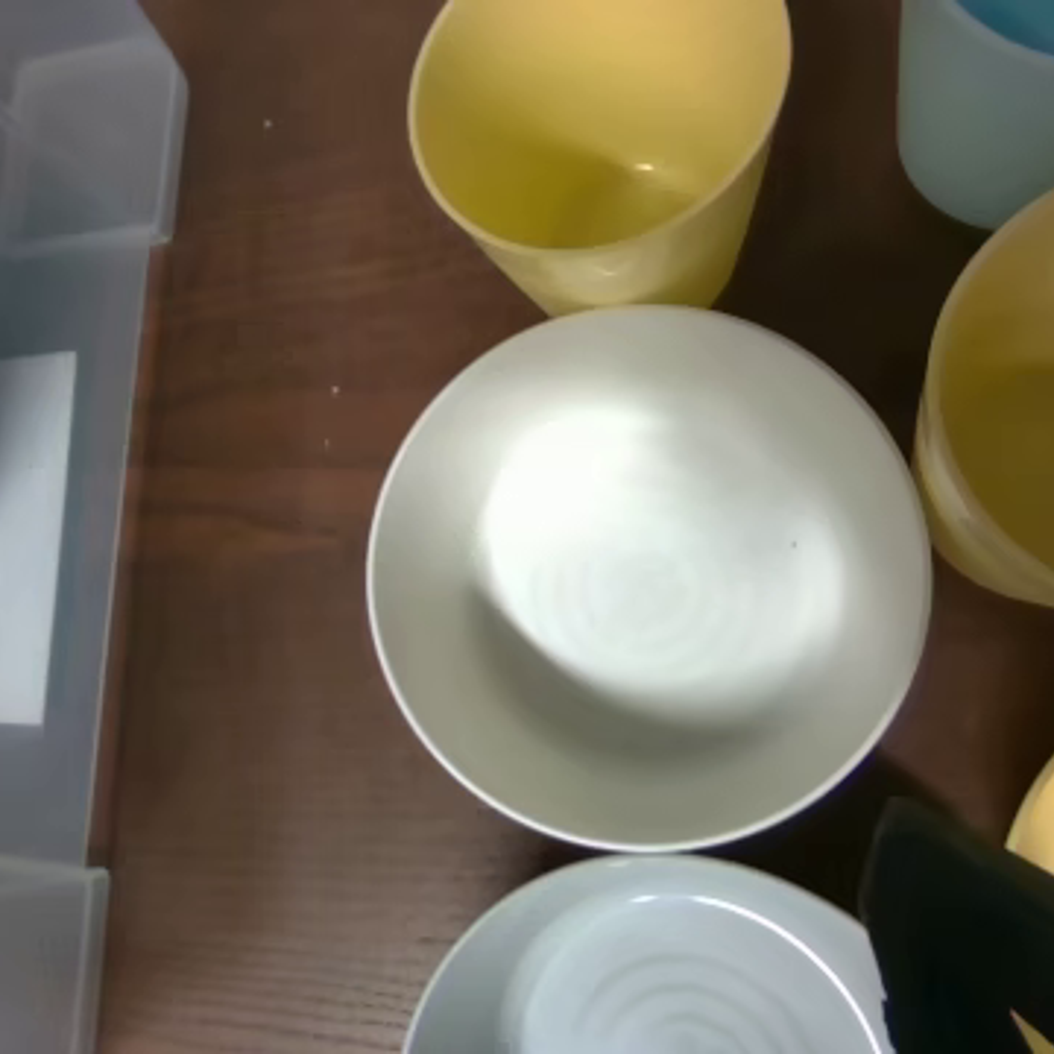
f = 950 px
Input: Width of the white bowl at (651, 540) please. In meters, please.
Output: Approximately 0.118 meters.
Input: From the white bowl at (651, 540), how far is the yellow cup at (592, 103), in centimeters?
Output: Looks like 11.3 centimeters.
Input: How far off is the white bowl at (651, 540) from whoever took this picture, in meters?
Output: The depth is 0.248 meters.
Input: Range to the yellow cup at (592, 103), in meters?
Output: Somewhere near 0.241 meters.
